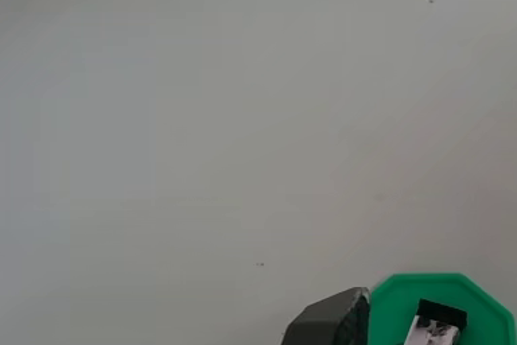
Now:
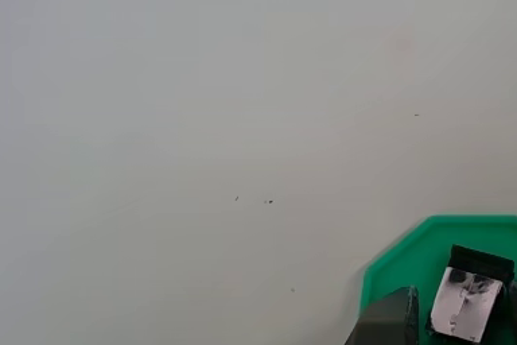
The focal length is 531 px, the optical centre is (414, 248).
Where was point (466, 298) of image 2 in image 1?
[430, 339]
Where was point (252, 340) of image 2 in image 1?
out of view
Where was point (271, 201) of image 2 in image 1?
[260, 264]
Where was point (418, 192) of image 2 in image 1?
[382, 257]
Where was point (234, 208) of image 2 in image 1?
[228, 269]
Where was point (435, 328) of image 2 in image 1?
out of view
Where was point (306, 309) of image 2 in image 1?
out of view
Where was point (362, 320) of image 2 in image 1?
on the gripper
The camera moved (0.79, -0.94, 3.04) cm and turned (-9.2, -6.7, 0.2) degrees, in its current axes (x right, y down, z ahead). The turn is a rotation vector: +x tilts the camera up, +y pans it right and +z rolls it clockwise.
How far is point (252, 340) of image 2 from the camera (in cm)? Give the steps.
In image 1: out of view, so can't triangulate
Depth ≈ 11.4 cm
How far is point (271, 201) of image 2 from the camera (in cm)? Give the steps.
In image 1: (260, 264)
Lens distortion: small
Without the rotation = (260, 264) rotated by (9.2, 6.7, -0.2) degrees = (324, 179)
Shift in x = 324 - 271 = 53 px
Pixels from centre = 324 - 414 = -90 px
Depth = (focal length · move right - pixels from centre · move ahead) / shift = (531 · 0.79 - (-90) · 3.04) / 53 = (419.49 - (-273.6)) / 53 = 693.09 / 53 = 13.1 cm
